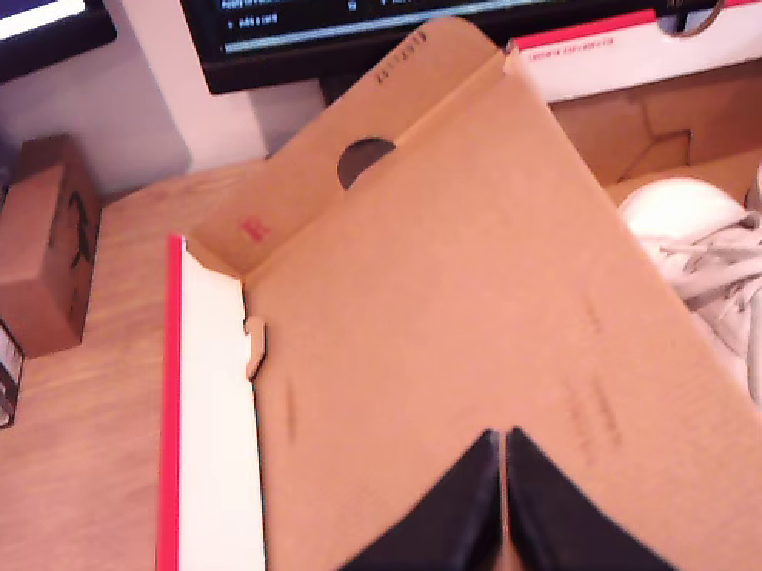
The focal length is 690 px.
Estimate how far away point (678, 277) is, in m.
0.305
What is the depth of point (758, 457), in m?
0.193
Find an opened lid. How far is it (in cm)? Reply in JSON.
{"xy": [484, 320], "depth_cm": 27.5}
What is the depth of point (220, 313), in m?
0.364
